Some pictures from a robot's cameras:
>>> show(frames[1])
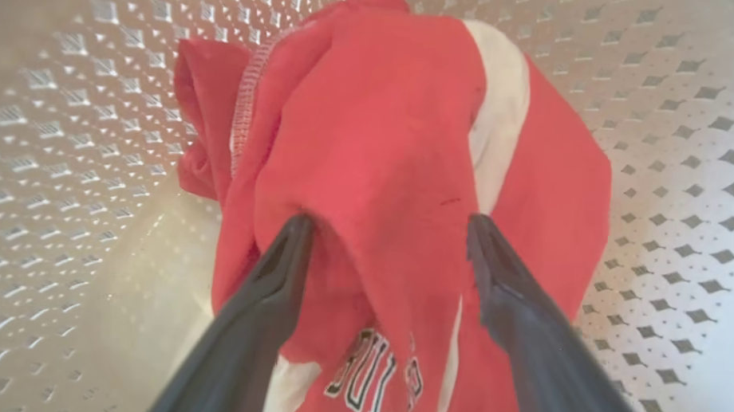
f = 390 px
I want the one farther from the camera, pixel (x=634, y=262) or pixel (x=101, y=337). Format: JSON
{"value": "pixel (x=101, y=337)"}
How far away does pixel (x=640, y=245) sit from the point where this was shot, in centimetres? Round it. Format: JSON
{"value_cm": 17}
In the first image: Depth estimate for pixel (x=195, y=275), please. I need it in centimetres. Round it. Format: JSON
{"value_cm": 21}
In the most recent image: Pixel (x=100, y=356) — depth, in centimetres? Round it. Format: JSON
{"value_cm": 19}
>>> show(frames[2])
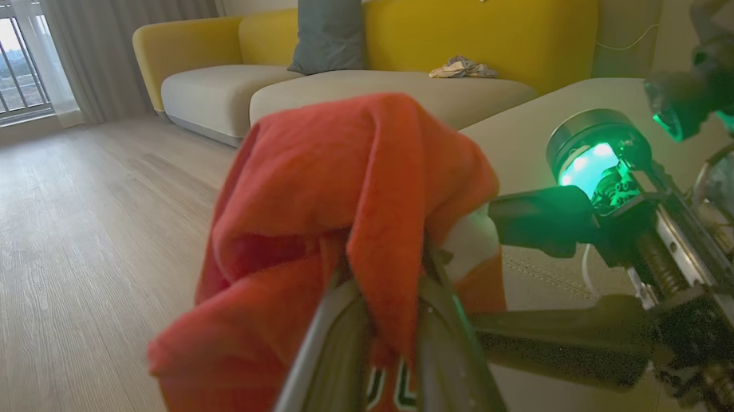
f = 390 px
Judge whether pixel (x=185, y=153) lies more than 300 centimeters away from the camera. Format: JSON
{"value": false}
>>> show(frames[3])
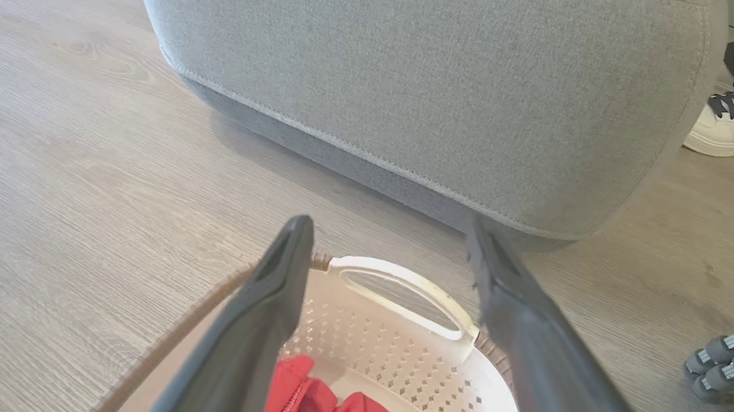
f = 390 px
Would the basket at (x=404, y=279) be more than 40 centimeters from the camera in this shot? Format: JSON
{"value": false}
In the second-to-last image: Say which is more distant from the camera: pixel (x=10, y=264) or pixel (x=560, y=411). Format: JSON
{"value": "pixel (x=10, y=264)"}
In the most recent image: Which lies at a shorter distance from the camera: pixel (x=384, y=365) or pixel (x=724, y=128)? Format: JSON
{"value": "pixel (x=384, y=365)"}
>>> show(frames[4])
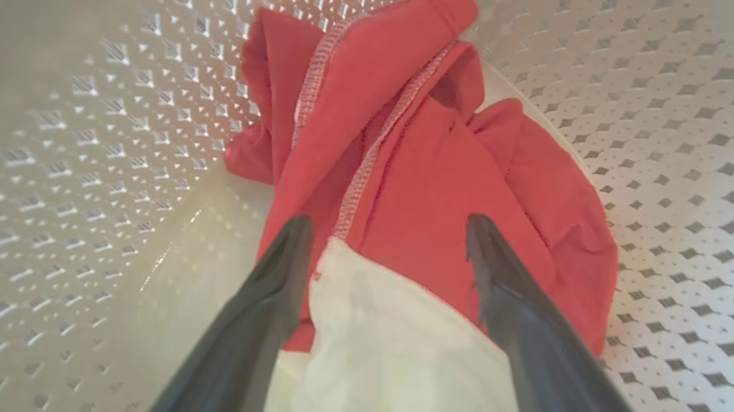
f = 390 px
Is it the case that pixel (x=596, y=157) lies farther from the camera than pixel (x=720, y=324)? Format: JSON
{"value": true}
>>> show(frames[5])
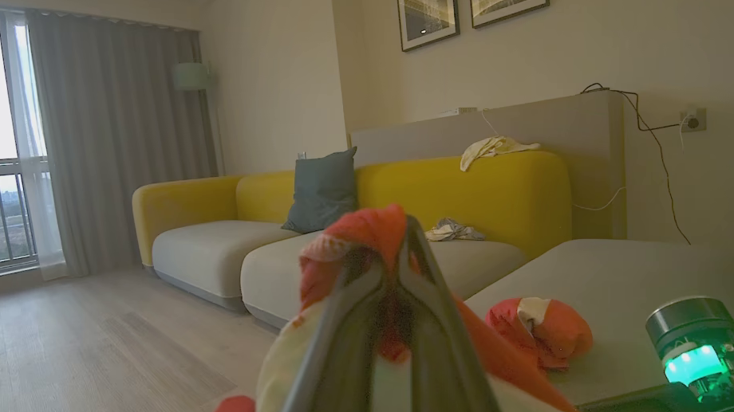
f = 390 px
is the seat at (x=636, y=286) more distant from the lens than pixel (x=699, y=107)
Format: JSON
{"value": false}
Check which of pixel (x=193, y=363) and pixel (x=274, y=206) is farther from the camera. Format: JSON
{"value": "pixel (x=274, y=206)"}
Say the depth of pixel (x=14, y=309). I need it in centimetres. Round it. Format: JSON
{"value_cm": 248}
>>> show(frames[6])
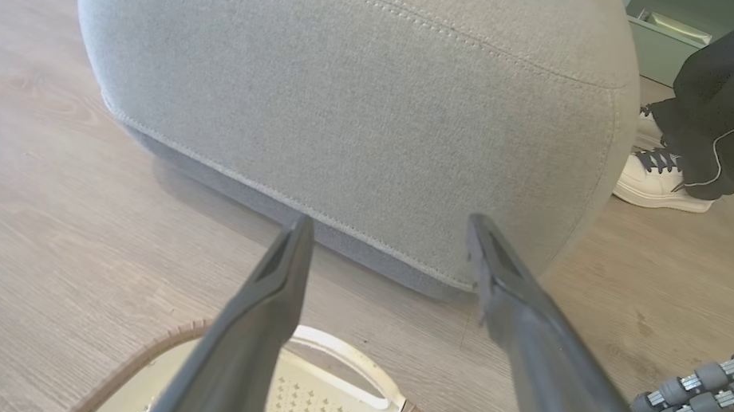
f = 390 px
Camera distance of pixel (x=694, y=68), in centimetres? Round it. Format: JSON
{"value_cm": 72}
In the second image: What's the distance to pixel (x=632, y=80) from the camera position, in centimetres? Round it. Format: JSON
{"value_cm": 105}
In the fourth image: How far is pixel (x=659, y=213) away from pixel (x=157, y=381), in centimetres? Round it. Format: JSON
{"value_cm": 25}
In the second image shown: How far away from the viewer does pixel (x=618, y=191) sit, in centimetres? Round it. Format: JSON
{"value_cm": 15}
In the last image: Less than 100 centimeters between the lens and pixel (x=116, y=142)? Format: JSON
{"value": true}
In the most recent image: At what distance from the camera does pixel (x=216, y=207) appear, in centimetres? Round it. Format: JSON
{"value_cm": 56}
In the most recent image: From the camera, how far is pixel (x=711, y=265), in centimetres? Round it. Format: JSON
{"value_cm": 68}
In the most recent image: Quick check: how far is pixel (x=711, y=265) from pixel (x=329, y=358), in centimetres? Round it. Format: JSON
{"value_cm": 78}
